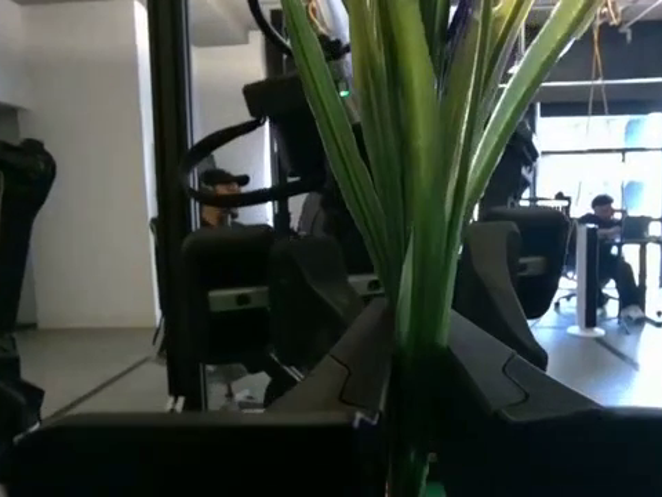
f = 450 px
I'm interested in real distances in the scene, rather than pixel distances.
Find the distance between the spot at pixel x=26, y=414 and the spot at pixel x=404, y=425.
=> The distance is about 65.4 cm.
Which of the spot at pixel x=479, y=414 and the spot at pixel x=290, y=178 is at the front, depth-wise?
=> The spot at pixel x=479, y=414 is the nearer one.
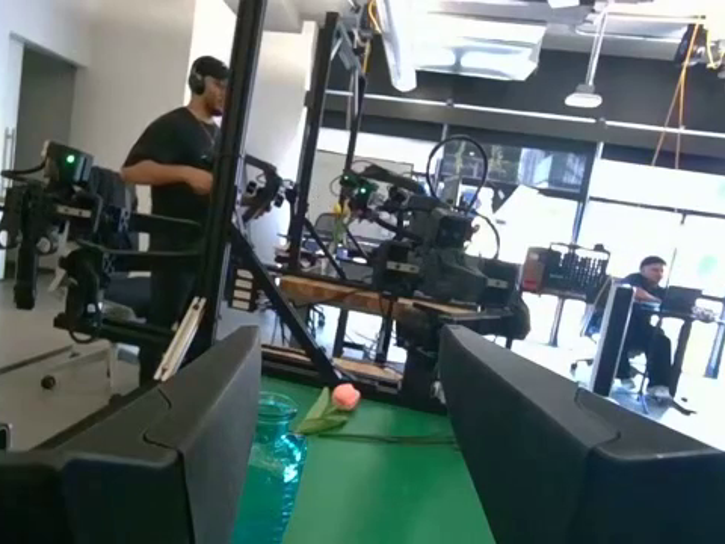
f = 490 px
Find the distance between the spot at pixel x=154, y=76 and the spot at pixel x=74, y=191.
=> The distance is about 345.0 cm.
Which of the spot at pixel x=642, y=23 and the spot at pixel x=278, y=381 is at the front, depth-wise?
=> The spot at pixel x=278, y=381 is the nearer one.
